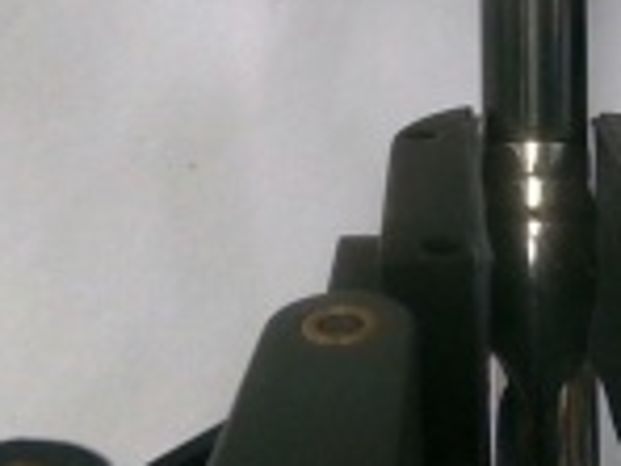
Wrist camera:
Question: What's the camera depth reading for point [476, 153]? Roughly is fine.
Answer: 10 cm.

Question: From the camera, how far is point [274, 237]? Roughly is fine.
Answer: 16 cm.

Question: Need depth of point [484, 337] from the camera. Roughly is fine.
Answer: 8 cm.

Question: What depth does the camera see point [350, 300] at? Roughly is fine.
Answer: 8 cm.

Question: Point [144, 6] is how far from the camera? Roughly is fine.
Answer: 17 cm.

